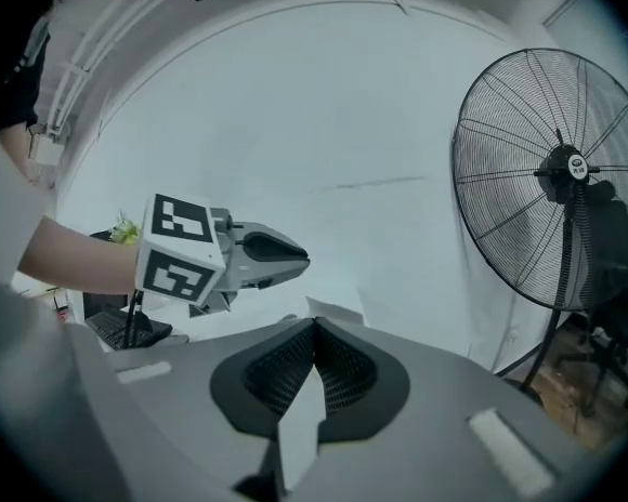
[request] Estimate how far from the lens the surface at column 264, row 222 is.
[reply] 495 mm.
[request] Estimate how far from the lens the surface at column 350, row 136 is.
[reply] 423 mm.
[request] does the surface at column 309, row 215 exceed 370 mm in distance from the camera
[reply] Yes.
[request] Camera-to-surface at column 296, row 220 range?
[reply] 482 mm.
